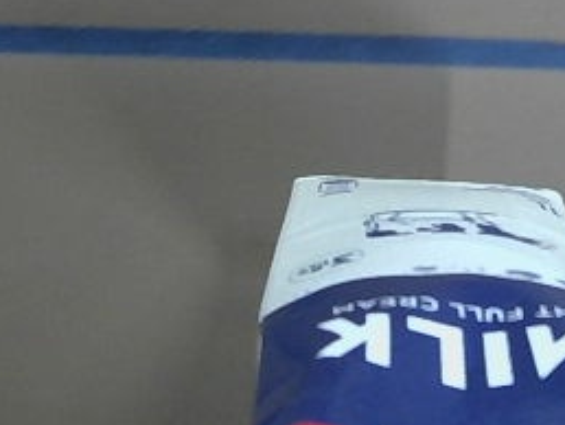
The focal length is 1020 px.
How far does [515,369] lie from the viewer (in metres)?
0.175

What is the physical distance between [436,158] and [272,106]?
0.059 metres

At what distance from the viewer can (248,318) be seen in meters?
0.366

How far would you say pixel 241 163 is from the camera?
1.161ft

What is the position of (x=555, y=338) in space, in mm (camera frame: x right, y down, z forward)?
(49, 23, 183)

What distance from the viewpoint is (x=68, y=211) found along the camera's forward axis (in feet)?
1.195

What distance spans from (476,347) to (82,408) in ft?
0.751

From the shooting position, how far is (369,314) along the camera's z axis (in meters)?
0.190

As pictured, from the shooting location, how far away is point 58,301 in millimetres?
371

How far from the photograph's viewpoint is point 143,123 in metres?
0.355

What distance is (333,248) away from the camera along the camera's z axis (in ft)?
0.724

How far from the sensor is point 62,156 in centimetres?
36.0

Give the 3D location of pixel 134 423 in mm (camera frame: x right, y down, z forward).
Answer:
(-52, 74, 378)

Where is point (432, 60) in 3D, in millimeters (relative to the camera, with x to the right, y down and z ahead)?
(51, -51, 339)

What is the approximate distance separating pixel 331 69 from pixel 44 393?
0.154 m
